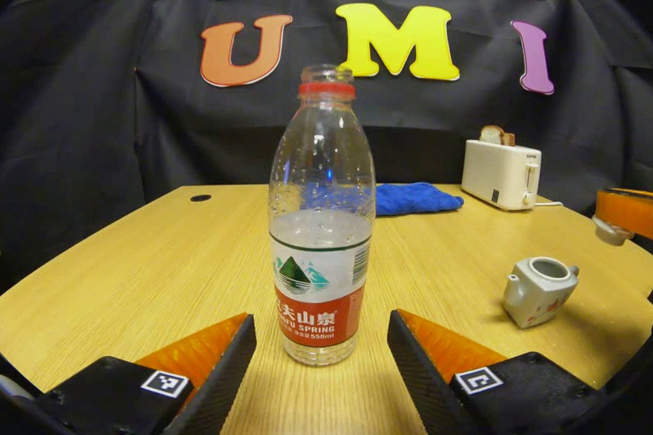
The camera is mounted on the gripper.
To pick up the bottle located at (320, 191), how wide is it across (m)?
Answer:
about 0.054 m
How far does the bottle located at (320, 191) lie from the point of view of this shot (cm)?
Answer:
about 12.3 cm
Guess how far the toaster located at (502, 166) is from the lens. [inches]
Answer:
about 18.2 in
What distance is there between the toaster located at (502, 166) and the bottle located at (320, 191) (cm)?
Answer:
about 51.7 cm
